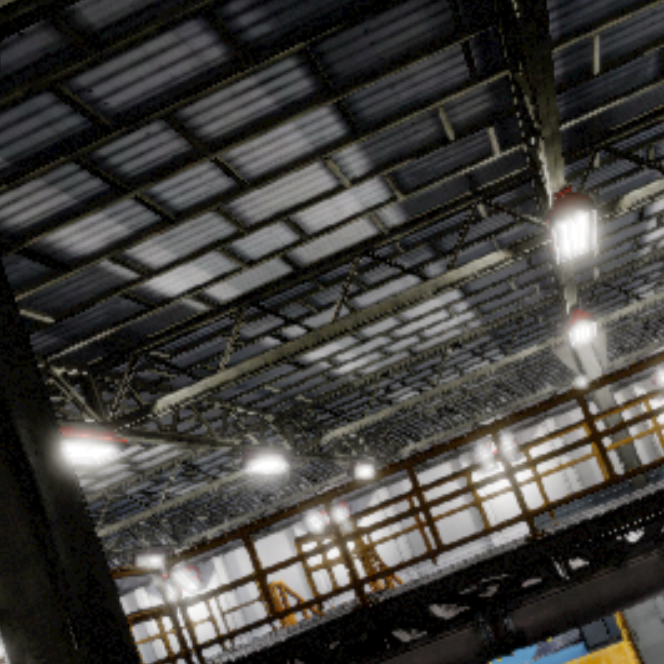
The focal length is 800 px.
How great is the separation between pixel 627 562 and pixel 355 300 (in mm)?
8409

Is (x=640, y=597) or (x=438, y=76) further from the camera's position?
(x=438, y=76)

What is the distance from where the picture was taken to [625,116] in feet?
37.0

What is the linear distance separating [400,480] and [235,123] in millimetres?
27419

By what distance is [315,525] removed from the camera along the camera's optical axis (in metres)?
34.6

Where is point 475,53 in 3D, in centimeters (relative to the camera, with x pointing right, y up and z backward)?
(161, 289, -885)

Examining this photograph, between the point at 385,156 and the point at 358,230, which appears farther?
the point at 358,230

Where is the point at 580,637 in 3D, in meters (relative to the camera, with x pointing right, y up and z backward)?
(8.03, -9.91, -23.81)

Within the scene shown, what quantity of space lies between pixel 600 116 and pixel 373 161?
3.36 metres

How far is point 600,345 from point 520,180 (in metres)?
7.84

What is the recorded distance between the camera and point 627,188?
13.9m

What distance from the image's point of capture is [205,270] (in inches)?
461

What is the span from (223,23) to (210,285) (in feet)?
16.7

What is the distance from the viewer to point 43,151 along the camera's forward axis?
833 cm

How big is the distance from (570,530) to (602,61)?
5.68 m

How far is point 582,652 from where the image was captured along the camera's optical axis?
22.1 metres

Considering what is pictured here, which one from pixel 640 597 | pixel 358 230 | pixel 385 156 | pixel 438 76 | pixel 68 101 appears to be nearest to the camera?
pixel 640 597

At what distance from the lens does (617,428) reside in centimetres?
790

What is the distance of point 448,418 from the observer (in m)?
30.6

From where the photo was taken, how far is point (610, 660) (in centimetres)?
1410

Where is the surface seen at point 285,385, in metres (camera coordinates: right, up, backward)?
(-0.87, -1.30, -18.48)

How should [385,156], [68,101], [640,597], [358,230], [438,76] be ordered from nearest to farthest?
[640,597], [68,101], [438,76], [385,156], [358,230]
